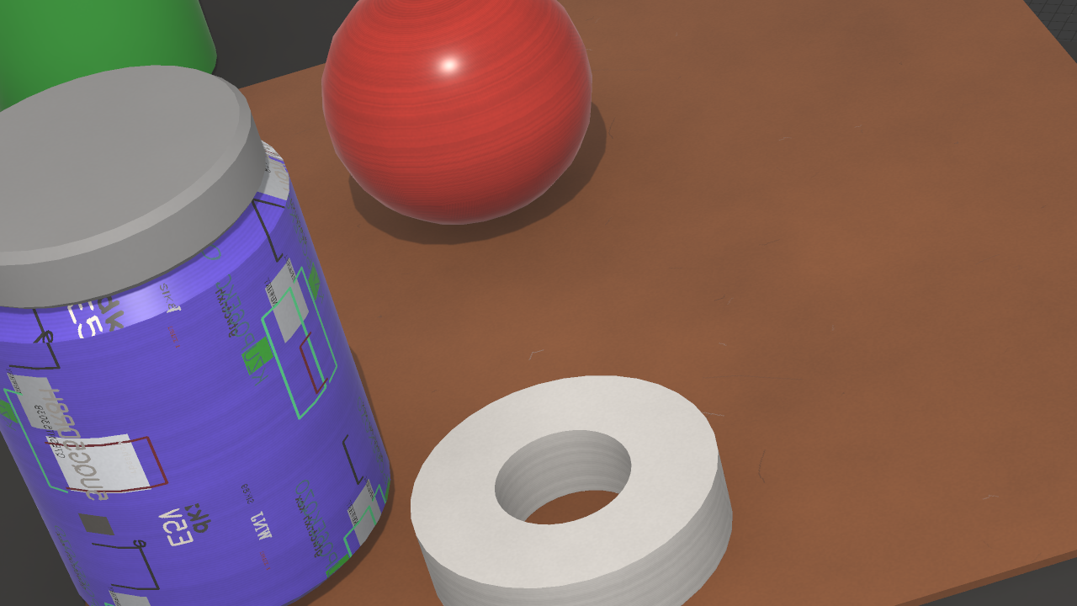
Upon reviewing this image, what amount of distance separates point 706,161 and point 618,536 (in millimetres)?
176

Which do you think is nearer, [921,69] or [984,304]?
[984,304]

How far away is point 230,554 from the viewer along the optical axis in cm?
49.8

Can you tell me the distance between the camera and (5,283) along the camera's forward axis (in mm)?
458

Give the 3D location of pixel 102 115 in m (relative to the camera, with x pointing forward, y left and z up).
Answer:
(0.493, 0.097, 0.042)

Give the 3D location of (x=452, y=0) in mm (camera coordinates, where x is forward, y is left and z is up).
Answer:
(594, 23, 81)

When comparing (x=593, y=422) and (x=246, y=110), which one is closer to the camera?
(x=246, y=110)

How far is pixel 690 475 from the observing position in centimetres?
49.4

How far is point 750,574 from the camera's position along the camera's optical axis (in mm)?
492

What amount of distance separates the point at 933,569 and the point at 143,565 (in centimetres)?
17.6

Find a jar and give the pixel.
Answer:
(175, 349)

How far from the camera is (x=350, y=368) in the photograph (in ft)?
1.695

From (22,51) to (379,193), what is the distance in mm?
160

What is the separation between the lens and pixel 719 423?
0.536 metres

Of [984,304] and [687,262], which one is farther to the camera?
[687,262]

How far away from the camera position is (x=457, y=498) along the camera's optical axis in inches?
19.92

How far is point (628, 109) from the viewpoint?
66.2cm
